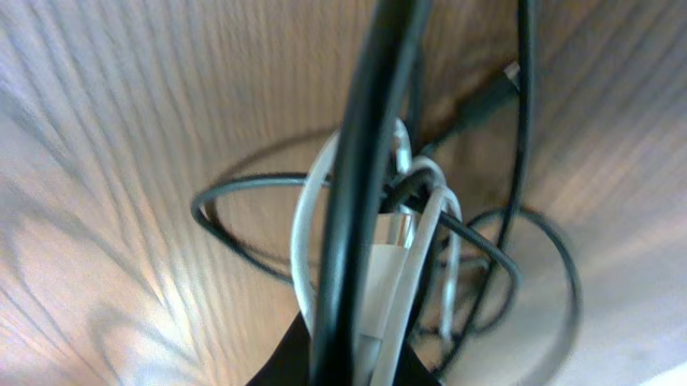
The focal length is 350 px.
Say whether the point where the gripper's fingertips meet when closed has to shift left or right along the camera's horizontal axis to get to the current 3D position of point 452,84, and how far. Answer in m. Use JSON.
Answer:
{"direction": "right", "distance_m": 0.040}

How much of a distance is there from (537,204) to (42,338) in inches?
13.41

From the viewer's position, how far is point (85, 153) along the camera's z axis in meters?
0.14

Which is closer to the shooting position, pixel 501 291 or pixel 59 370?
pixel 501 291

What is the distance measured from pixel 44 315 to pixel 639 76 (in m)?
0.35

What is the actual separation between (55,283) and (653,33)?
31.1 centimetres

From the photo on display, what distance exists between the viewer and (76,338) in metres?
0.25

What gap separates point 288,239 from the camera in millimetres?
187

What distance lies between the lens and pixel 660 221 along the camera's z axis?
0.20m

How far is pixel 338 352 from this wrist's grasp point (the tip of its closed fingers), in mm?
35

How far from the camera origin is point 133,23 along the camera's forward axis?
0.11 m

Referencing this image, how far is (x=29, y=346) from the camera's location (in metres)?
0.26

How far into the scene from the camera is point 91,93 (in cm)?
12.3

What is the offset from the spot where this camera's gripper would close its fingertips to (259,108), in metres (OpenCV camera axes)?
(-0.032, -0.066, 0.037)

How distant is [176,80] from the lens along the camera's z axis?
12.2cm

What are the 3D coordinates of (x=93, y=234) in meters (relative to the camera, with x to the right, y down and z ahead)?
(-0.129, 0.021, 0.176)

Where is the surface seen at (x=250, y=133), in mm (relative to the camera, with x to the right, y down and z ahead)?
(-38, -24, 139)

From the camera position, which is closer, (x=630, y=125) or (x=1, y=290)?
(x=630, y=125)

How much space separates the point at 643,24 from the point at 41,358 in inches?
16.57

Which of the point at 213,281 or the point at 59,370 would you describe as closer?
the point at 213,281

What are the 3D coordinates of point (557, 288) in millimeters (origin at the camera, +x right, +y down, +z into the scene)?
(149, 67, 244)

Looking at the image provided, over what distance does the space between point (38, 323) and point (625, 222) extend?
376mm

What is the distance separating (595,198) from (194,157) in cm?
19.7

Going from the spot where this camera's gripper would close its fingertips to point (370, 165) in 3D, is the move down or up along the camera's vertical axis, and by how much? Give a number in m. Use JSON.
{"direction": "up", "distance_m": 0.038}

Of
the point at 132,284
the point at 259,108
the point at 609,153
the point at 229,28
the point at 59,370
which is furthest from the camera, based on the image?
the point at 59,370

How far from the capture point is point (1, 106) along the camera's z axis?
0.410 ft

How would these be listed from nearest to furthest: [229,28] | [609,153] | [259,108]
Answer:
1. [229,28]
2. [259,108]
3. [609,153]
